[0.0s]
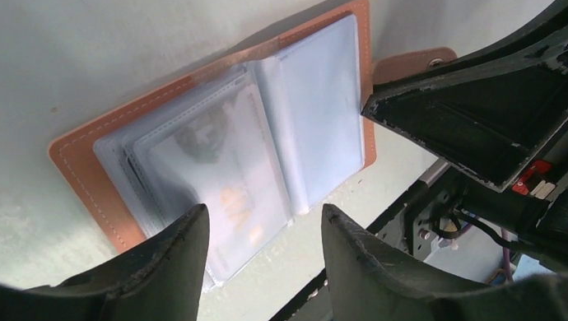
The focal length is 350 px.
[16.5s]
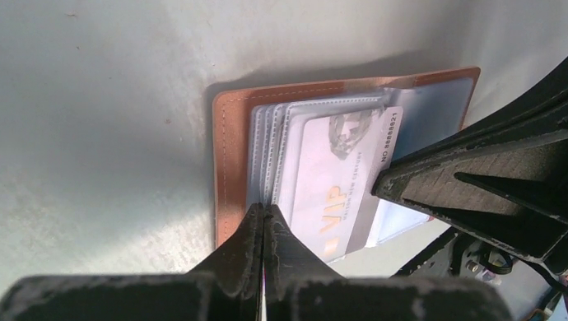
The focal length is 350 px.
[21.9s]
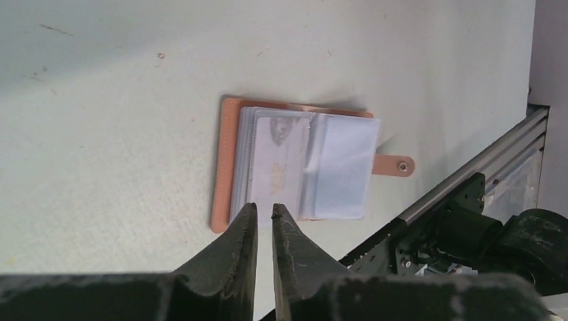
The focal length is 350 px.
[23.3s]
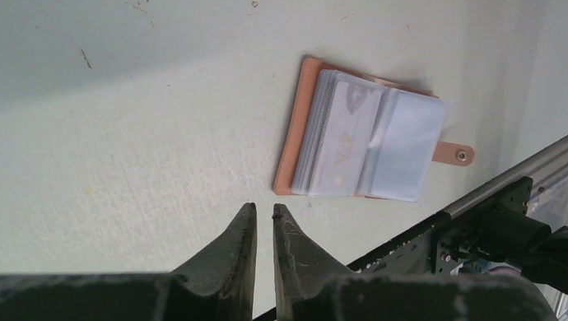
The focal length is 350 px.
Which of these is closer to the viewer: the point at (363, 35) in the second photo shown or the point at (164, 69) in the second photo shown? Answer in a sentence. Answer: Pretty sure it's the point at (164, 69) in the second photo shown.
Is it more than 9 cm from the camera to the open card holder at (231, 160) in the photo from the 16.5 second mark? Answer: yes
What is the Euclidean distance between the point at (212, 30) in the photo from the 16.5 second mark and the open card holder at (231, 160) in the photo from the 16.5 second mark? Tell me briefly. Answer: About 4.9 cm, straight-line.
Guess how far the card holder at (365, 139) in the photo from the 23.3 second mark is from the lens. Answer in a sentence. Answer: I'd say 29.6 cm.
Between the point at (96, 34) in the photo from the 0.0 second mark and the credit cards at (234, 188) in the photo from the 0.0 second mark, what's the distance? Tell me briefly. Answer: About 8.2 cm apart.
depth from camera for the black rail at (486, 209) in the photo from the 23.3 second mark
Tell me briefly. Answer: Close to 45.1 cm.
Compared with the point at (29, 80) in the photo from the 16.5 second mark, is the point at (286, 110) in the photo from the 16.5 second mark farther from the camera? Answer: yes
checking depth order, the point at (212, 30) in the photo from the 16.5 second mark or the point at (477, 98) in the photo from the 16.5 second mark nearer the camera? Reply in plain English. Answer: Looks like the point at (212, 30) in the photo from the 16.5 second mark.
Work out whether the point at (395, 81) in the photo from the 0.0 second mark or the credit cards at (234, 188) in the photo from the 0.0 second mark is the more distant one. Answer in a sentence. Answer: The point at (395, 81) in the photo from the 0.0 second mark is further.
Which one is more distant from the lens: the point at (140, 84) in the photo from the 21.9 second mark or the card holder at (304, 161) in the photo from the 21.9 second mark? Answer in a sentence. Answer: The card holder at (304, 161) in the photo from the 21.9 second mark is the farther one.
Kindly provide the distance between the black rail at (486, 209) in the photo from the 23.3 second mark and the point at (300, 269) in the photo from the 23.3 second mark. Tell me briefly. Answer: approx 44.9 cm
